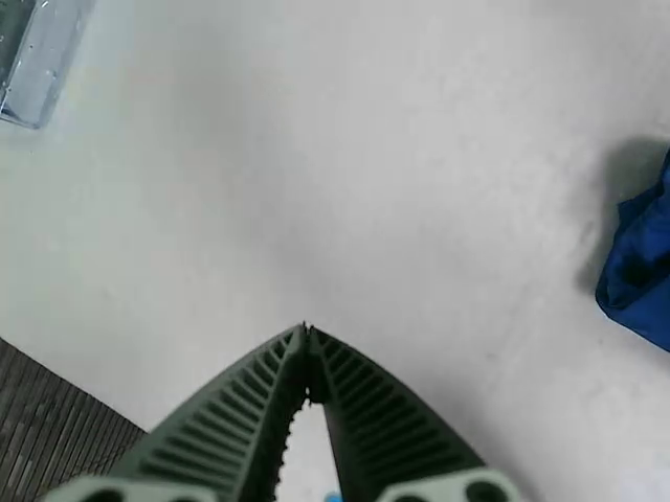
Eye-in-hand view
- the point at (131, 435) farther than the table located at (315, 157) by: 87.7 centimetres.
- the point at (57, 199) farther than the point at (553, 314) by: 7.5 centimetres.
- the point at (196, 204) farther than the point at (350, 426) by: 22.5 centimetres.
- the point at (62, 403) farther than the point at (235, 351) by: 90.1 centimetres.
